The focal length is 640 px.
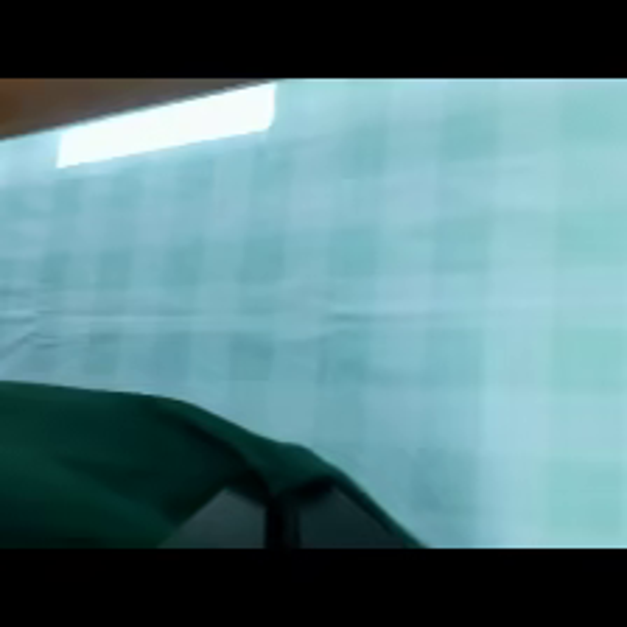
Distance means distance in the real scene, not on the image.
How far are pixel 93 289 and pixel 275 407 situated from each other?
224 millimetres

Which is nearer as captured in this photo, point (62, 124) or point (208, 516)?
point (208, 516)

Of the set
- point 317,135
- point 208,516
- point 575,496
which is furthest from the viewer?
point 317,135

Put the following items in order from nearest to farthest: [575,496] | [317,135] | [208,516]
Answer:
1. [208,516]
2. [575,496]
3. [317,135]

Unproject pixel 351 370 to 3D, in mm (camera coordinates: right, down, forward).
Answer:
(55, 16, 450)

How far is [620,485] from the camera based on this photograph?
35.3 cm

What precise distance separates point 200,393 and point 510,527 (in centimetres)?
24.8

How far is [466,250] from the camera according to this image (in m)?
0.425

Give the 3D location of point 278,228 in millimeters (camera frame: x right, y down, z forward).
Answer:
(5, -94, 502)

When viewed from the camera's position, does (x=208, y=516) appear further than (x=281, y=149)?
No

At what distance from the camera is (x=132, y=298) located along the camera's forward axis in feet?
1.846

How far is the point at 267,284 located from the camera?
1.631 feet

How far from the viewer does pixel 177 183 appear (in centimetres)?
56.0

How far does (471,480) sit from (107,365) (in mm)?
323

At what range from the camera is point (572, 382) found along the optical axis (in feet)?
1.236

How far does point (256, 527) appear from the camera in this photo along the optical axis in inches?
5.65

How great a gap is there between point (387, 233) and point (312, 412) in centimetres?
13.8

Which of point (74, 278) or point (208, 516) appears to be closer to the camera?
point (208, 516)

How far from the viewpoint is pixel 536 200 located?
409 mm

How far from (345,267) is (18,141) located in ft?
1.365

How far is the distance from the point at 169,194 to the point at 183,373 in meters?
0.162

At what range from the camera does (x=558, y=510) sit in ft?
1.199

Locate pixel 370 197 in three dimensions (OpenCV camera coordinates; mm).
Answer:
(72, -110, 466)
